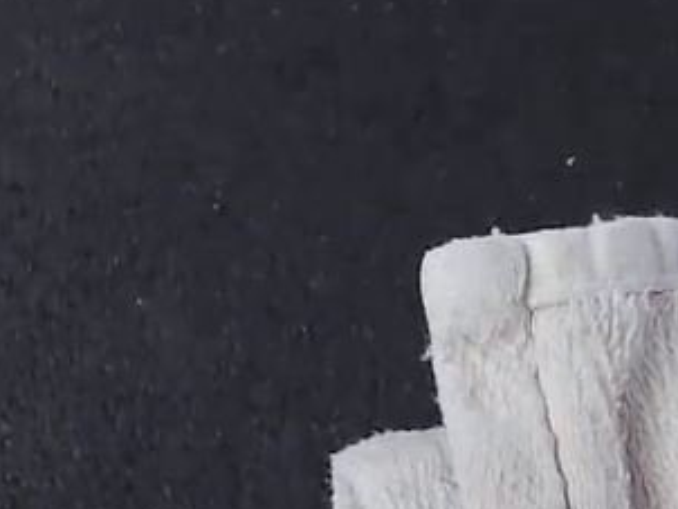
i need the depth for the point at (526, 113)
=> 0.203 metres.
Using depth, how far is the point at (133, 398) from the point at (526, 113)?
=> 0.079 metres.
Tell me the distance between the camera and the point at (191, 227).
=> 0.197 metres.
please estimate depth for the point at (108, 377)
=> 0.190 metres.
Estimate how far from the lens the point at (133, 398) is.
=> 0.189 metres.
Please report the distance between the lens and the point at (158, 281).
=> 0.195 metres.
